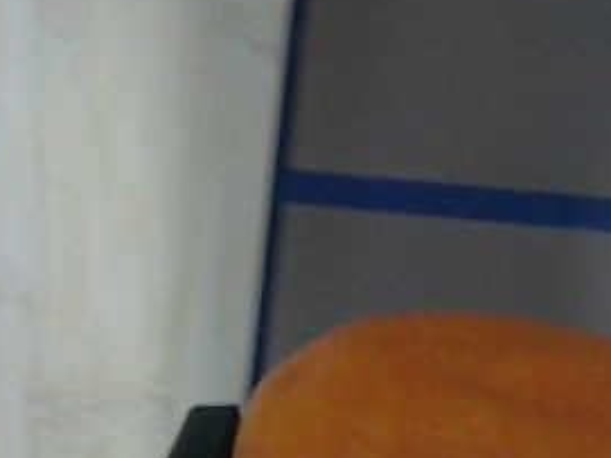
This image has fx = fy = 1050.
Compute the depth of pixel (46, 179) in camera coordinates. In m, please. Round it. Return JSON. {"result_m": 0.27}
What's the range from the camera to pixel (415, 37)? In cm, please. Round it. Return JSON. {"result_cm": 25}
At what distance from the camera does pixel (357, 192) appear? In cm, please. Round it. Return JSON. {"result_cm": 27}
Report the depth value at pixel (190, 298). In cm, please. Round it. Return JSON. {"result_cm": 28}
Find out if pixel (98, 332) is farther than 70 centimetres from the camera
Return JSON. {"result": false}
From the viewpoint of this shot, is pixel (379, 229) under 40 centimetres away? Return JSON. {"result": true}
